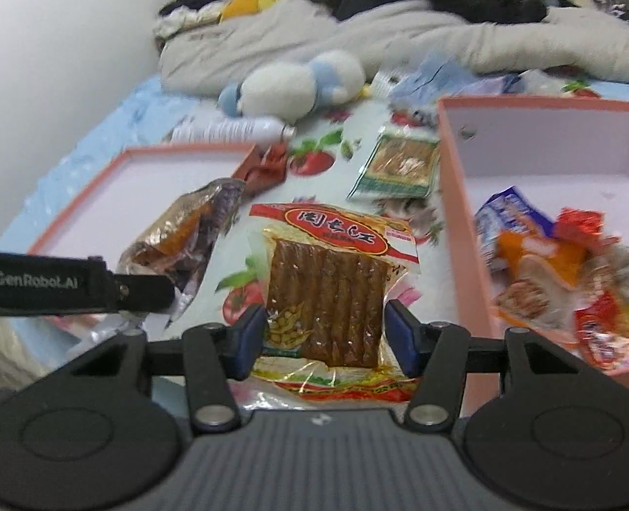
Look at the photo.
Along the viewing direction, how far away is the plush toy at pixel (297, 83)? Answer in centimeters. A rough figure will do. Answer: Roughly 55 cm
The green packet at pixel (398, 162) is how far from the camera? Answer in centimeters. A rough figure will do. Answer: Roughly 49 cm
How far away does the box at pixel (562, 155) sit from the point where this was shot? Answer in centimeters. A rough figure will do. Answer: Roughly 39 cm
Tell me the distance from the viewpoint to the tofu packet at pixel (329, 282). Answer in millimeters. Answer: Roughly 146 mm
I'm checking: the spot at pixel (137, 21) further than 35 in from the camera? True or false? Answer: True
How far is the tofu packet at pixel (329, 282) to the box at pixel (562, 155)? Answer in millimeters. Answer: Roughly 429 mm
